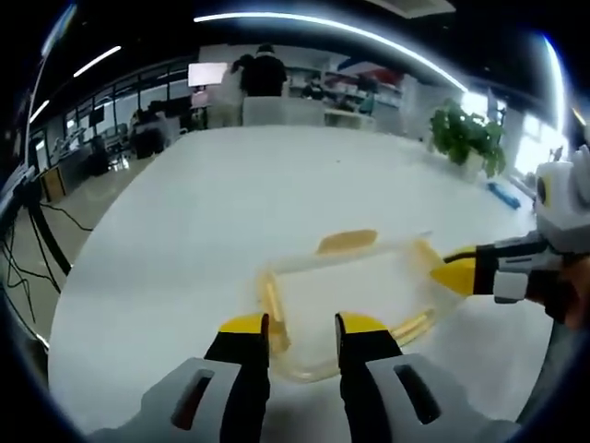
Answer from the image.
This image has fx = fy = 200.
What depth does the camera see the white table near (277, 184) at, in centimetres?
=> 33.6
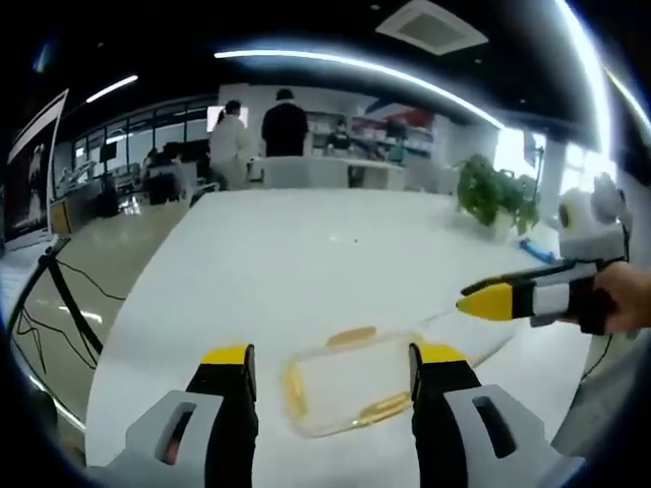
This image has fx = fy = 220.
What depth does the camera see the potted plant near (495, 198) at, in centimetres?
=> 56.9
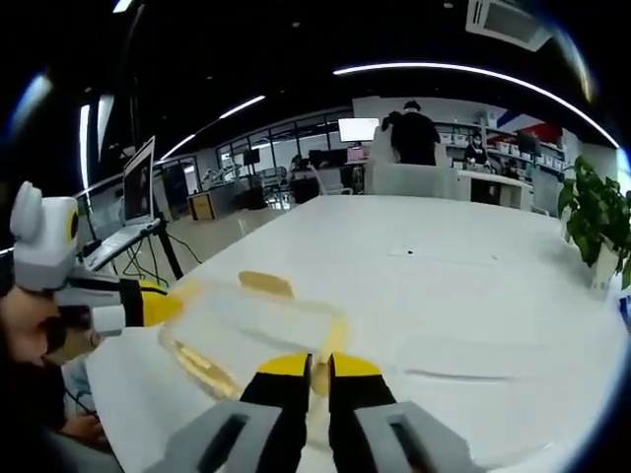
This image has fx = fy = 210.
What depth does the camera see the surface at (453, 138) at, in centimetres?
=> 300.9
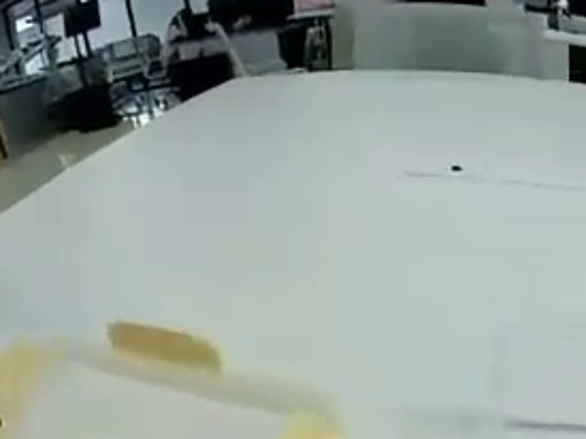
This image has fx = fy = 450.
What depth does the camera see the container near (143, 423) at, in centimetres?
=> 17.8
